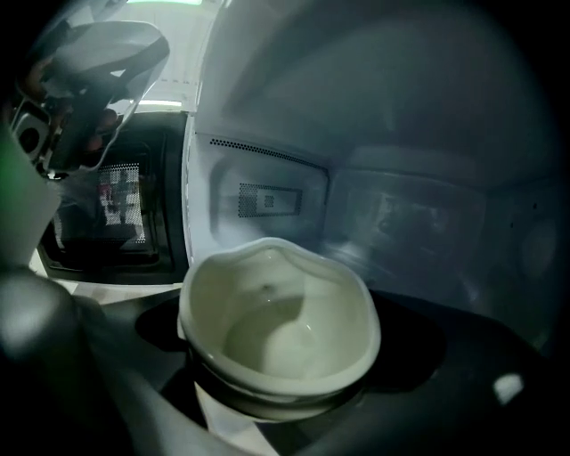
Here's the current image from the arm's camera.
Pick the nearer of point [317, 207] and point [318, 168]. Point [318, 168]
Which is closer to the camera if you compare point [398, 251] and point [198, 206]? Point [198, 206]
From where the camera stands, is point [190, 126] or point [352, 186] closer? Point [190, 126]
